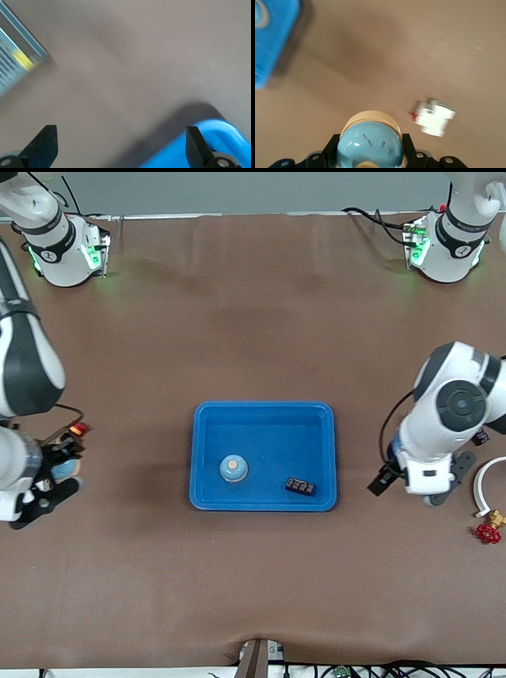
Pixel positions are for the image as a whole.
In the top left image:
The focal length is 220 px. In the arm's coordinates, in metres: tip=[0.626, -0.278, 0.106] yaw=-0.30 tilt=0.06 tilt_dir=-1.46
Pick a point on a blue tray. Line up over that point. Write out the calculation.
Blue tray: at (218, 134)
Spot straight below the gripper: (125, 92)
Gap right in the picture ~ 0.115 m
Gap up in the picture ~ -0.053 m
Picture right, in the arm's axes = (cos(yaw), sin(yaw)) = (cos(-0.30), sin(-0.30)) = (0.955, -0.296)
Picture up, in the arm's axes = (-sin(yaw), cos(yaw)) = (0.296, 0.955)
Move = gap right * picture right + gap up * picture up = 0.115 * (0.955, -0.296) + (-0.053) * (0.296, 0.955) = (0.094, -0.085) m
Target = tip + move = (0.626, -0.278) + (0.094, -0.085) = (0.720, -0.363) m
Distance to move = sqrt(0.094**2 + (-0.085)**2) = 0.127 m
Lined up before moving (within 0.02 m)? 0.127 >= 0.02, so no
